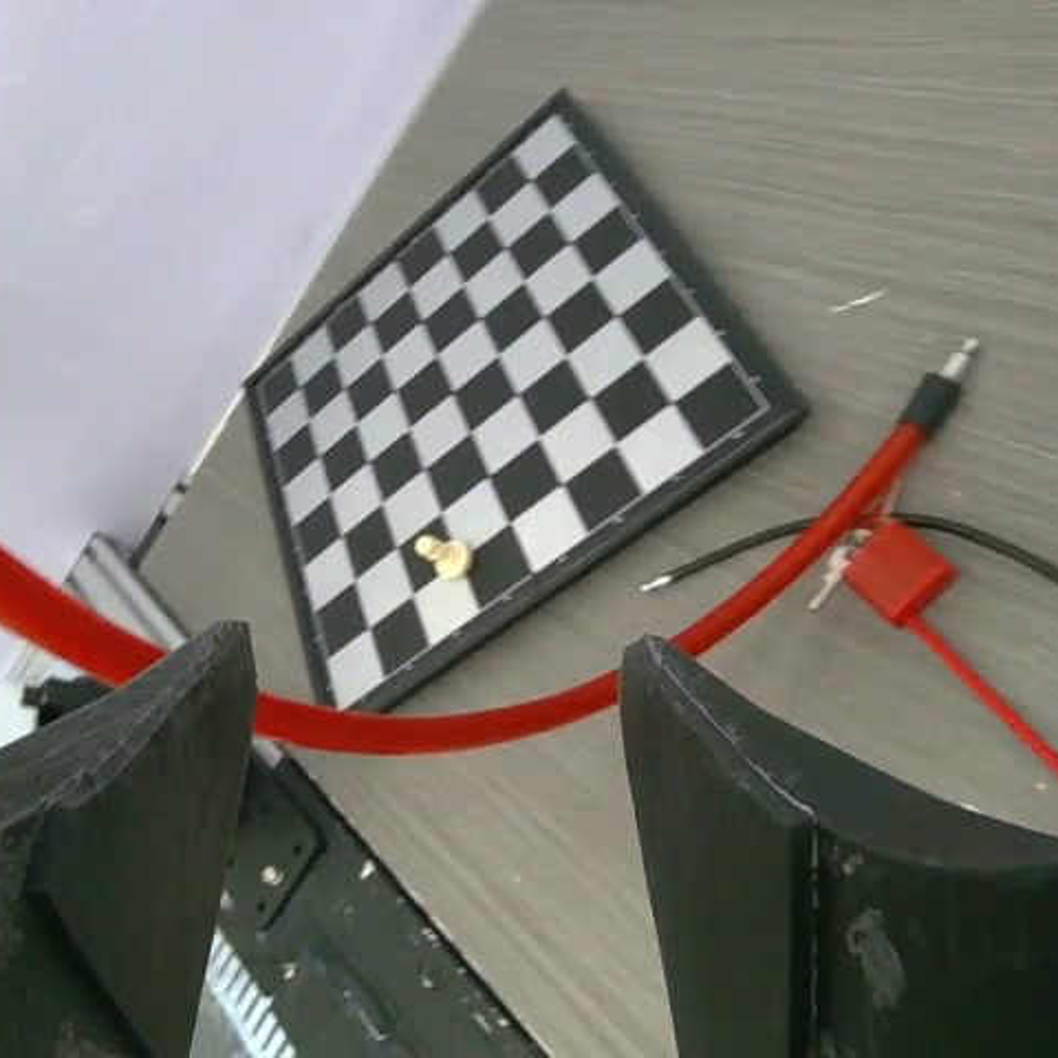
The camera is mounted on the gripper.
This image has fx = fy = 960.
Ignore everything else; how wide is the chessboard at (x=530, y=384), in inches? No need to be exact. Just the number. 12
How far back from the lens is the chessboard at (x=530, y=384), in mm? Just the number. 545
